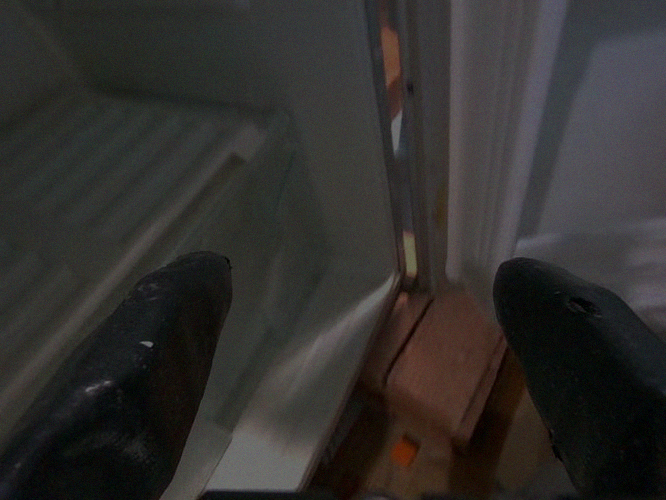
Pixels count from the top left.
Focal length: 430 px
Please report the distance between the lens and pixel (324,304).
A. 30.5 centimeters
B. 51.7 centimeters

B.

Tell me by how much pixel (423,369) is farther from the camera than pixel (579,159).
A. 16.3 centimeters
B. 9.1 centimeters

A.

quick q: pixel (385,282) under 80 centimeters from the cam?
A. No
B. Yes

B.

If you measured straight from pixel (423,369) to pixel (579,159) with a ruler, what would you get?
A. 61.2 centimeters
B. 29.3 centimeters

B.

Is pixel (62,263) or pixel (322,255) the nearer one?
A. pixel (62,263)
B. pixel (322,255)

A.

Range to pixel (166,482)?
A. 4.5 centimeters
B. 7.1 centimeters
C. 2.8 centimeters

B.

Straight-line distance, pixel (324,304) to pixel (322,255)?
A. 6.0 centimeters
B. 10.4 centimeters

A.

